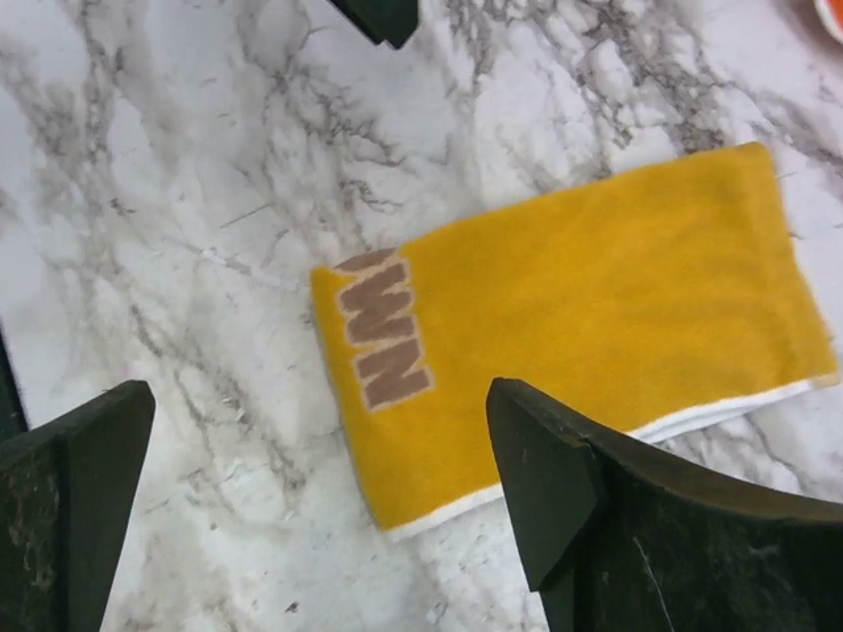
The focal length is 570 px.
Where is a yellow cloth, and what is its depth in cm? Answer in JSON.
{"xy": [615, 292], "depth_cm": 29.2}
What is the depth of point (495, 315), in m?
0.287
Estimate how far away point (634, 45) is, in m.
0.335
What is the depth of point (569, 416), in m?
0.112
